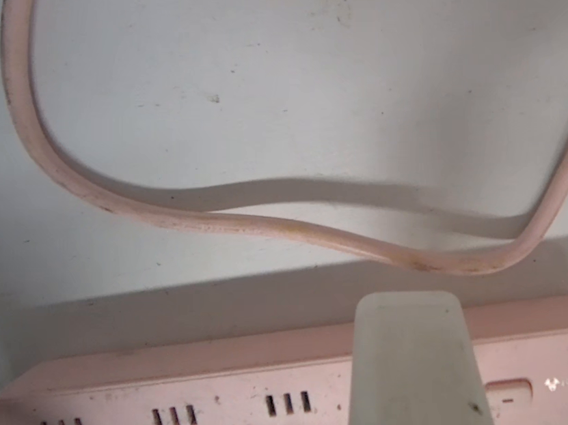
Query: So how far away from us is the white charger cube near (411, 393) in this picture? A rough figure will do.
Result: 9 centimeters
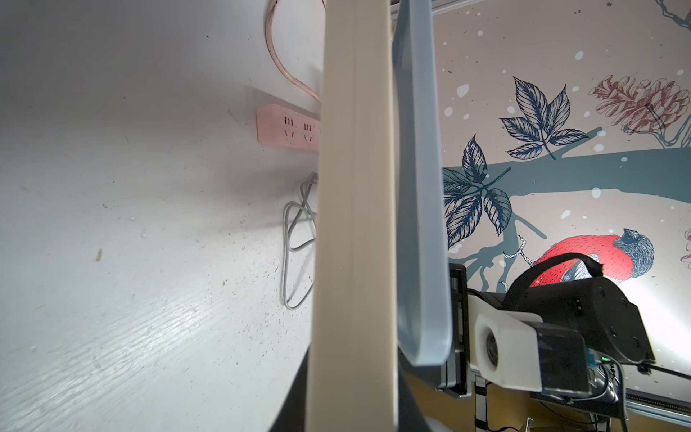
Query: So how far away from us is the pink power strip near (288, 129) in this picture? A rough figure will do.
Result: 31 centimeters
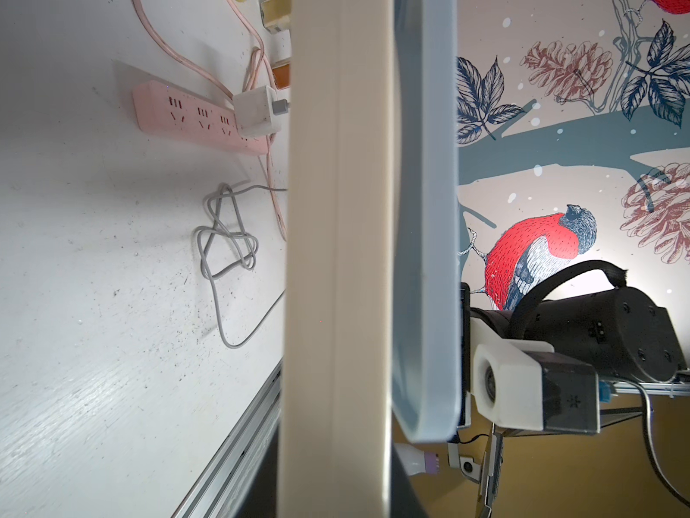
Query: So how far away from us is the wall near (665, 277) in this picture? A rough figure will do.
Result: 73 centimeters
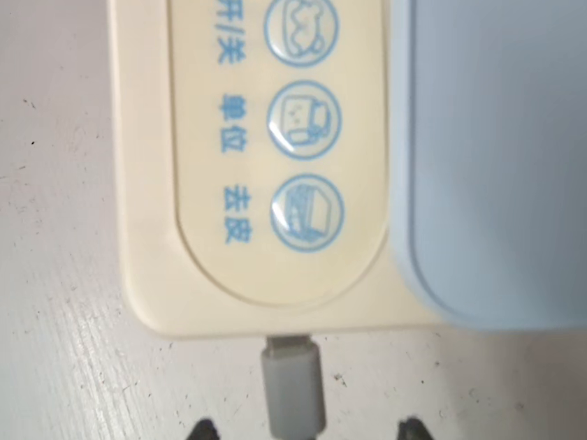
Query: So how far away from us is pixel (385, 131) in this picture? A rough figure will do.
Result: 8 centimeters
